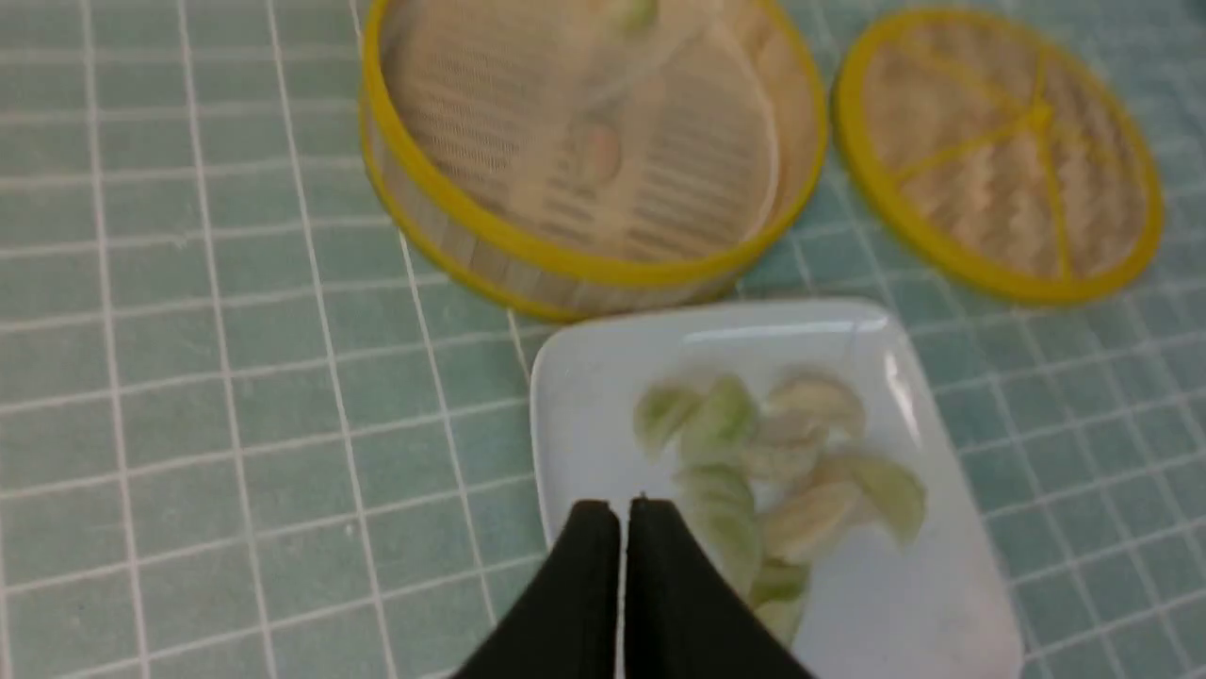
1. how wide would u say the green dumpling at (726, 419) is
0.032 m.
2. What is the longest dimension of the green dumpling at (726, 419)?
0.046 m.
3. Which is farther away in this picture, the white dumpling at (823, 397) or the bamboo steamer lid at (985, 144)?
The bamboo steamer lid.
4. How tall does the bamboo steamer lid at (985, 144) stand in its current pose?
0.038 m.
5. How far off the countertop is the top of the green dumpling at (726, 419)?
0.037 m.
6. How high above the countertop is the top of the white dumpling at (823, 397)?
0.026 m.
